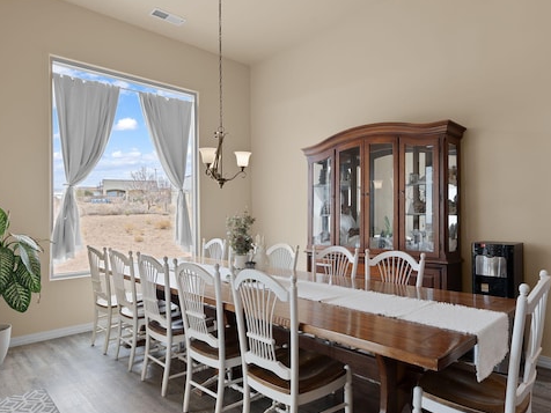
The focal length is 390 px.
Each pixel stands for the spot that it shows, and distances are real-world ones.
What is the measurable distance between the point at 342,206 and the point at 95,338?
287 cm

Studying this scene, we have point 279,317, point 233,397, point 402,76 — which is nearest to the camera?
point 279,317

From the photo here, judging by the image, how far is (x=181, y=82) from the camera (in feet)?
17.3

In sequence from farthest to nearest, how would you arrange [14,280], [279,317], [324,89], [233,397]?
[324,89], [14,280], [233,397], [279,317]

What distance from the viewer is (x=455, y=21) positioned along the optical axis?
3718mm

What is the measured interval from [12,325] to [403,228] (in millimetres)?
3935

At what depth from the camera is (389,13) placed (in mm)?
4265

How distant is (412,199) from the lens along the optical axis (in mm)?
3640

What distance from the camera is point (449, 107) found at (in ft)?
12.4

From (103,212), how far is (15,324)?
4.69 ft

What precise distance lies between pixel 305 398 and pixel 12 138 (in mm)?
3806

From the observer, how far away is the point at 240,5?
172 inches

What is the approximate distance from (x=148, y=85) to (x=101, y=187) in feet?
4.65

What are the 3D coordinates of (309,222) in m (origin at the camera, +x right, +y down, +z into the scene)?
(0.40, 0.19, 4.54)

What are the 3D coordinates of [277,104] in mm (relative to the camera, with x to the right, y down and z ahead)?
(31, -1437, 5613)

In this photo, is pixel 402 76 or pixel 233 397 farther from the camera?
pixel 402 76

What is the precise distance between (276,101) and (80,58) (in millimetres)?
2455

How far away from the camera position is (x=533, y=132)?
10.7 ft

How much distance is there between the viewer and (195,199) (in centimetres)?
546

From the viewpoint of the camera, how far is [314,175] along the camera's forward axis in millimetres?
4553

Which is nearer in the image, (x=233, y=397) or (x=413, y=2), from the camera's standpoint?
(x=233, y=397)

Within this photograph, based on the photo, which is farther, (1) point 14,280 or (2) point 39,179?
(2) point 39,179

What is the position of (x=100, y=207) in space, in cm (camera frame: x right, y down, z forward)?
(-204, 2, 468)
